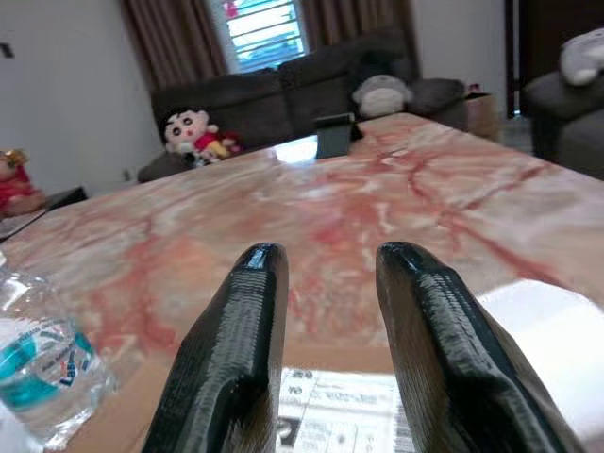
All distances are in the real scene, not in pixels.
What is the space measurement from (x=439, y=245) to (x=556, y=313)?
146mm

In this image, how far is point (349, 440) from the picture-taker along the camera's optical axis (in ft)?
0.613

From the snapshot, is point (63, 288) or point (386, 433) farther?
point (63, 288)

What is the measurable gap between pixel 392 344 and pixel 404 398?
0.014 m

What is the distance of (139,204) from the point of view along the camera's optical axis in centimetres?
75.0

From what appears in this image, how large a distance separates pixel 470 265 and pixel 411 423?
0.839 ft

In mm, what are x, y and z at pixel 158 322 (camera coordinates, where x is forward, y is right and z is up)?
(349, -135, -89)

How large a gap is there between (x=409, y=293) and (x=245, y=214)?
0.483m

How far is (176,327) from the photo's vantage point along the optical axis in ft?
1.094

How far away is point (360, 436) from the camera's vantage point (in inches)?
7.39

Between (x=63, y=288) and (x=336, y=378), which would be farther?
(x=63, y=288)

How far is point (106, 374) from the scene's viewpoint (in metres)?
0.266

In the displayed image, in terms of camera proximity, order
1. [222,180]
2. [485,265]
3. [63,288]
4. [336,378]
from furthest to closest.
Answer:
[222,180]
[63,288]
[485,265]
[336,378]

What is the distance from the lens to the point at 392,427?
0.617 ft

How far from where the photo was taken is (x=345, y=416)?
0.200 meters

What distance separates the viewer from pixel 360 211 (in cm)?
45.4

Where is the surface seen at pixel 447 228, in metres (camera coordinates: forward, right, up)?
(0.370, 0.137, -0.004)

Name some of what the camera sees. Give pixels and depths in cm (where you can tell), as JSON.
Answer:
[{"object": "water bottle", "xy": [42, 362]}, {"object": "printed paper", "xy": [335, 419], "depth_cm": 20.0}, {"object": "white box", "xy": [557, 326], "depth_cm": 19.6}]
